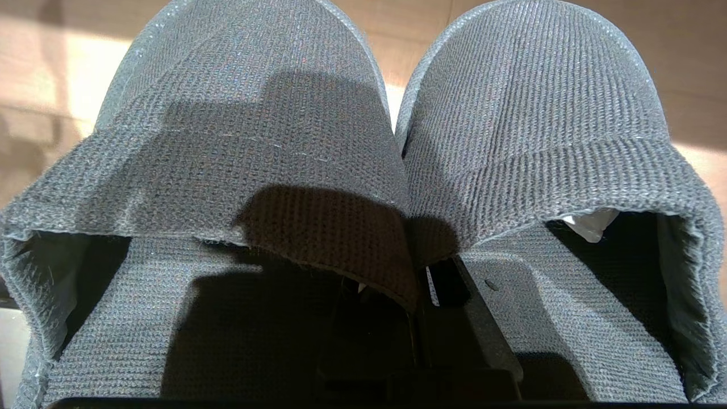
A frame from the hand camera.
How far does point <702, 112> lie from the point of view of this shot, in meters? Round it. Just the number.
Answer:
0.54
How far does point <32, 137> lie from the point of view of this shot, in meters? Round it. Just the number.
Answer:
0.51
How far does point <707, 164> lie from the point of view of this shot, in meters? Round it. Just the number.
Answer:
0.55
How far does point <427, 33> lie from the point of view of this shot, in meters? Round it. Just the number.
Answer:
0.52
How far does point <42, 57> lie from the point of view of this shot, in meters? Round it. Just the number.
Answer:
0.50
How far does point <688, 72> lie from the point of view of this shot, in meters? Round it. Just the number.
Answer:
0.54
